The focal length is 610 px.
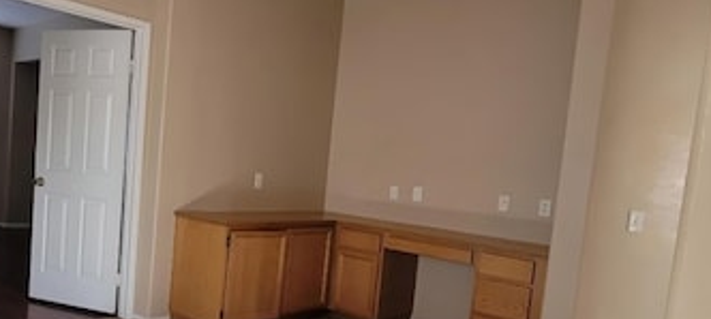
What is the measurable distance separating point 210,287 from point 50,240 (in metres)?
1.34

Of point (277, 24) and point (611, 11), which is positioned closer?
point (611, 11)

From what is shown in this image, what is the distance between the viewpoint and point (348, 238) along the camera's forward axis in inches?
180

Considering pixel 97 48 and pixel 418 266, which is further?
pixel 418 266

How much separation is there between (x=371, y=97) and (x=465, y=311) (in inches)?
72.9

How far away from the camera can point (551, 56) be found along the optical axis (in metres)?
4.44

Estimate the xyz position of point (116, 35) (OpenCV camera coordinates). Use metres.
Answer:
(-1.65, -0.86, 4.01)

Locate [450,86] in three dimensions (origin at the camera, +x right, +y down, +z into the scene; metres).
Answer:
(0.67, -0.53, 4.80)

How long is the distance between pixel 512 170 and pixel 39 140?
3.44 metres

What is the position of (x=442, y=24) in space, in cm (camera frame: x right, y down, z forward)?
(61, -100, 486)

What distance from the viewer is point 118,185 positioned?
3.95 metres

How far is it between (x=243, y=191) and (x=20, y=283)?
203 centimetres

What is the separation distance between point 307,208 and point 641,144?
254 cm

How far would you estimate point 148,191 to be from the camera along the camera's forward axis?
156 inches

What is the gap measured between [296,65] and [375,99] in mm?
714

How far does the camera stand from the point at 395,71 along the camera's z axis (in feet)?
16.6

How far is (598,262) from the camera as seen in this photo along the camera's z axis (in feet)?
11.8

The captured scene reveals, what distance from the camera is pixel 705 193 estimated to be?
79cm

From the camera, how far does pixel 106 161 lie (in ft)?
13.1

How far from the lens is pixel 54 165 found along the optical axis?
13.6 ft

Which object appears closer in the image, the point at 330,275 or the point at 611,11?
the point at 611,11
